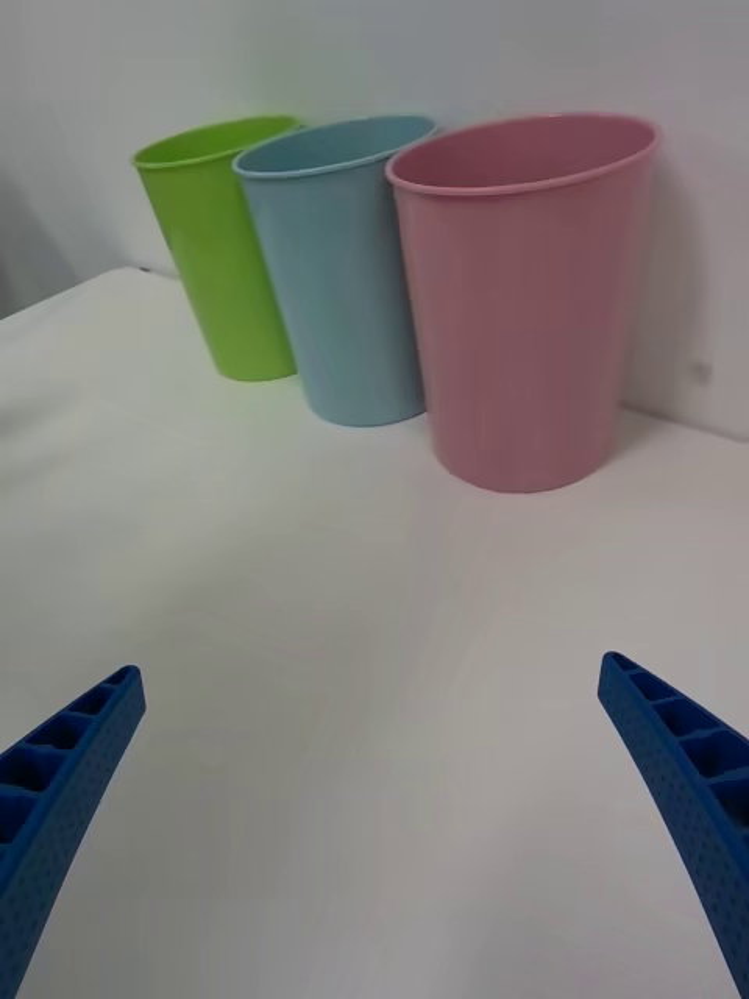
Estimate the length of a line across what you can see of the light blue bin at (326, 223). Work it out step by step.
Physical size ≈ 26.1 cm
Opposite edges: (334, 125), (334, 422)
Apparent size = 422 - 125 = 297 px
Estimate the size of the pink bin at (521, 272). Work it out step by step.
Physical size ≈ 26.5 cm
Opposite edges: (518, 120), (564, 484)
Apparent size = √((564 - 518)² + (484 - 120)²) = 367 px
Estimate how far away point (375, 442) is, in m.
0.551
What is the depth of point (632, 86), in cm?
39.1
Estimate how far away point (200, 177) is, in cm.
52.4
